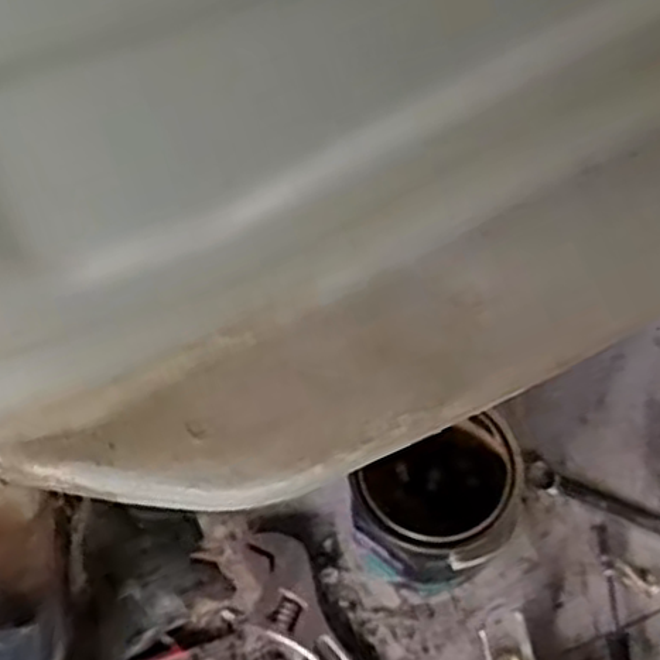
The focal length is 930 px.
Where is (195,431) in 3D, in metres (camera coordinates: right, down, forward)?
(-0.022, 0.017, 0.152)

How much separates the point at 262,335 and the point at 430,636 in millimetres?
832

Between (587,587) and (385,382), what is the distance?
0.857 metres

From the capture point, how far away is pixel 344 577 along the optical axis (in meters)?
0.942

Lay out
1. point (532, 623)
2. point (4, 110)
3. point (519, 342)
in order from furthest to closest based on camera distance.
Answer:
point (532, 623) > point (519, 342) > point (4, 110)

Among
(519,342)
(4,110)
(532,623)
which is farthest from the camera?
(532,623)

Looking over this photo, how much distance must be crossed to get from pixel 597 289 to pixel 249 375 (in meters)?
0.057

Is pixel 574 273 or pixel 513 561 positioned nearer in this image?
pixel 574 273

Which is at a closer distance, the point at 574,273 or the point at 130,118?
the point at 130,118

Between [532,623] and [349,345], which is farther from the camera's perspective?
[532,623]

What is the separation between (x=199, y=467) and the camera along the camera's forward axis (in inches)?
5.89

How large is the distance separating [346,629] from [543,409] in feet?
1.055

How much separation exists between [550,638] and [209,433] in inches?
33.16

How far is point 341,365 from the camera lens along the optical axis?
148 mm

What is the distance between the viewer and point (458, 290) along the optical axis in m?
0.149

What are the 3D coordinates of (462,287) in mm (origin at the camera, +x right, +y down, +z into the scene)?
(21, -7, 148)

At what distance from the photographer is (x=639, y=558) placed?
944 millimetres

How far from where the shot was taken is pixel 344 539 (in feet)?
3.144

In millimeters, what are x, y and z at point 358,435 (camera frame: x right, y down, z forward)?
(4, 17, 146)

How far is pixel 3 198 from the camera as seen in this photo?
0.115 meters

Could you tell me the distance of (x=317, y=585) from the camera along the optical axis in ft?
3.077

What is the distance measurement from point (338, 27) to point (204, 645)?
0.874 metres

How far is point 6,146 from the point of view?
0.356 feet
